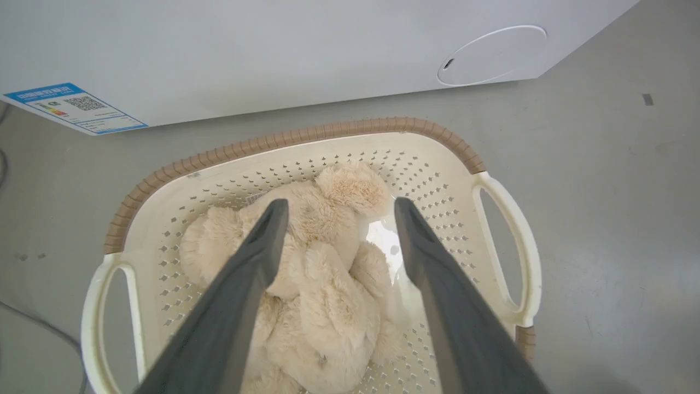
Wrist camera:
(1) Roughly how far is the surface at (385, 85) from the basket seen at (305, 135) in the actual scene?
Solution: Roughly 165 mm.
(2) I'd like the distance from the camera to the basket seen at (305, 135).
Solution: I'd estimate 212 mm.
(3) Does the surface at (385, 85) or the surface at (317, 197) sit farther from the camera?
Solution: The surface at (385, 85) is the farther one.
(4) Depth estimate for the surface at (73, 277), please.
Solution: 339 mm from the camera.
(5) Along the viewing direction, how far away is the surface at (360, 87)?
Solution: 323 mm, roughly.
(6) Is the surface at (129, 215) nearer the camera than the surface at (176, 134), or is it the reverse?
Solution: It looks like the surface at (129, 215) is nearer.
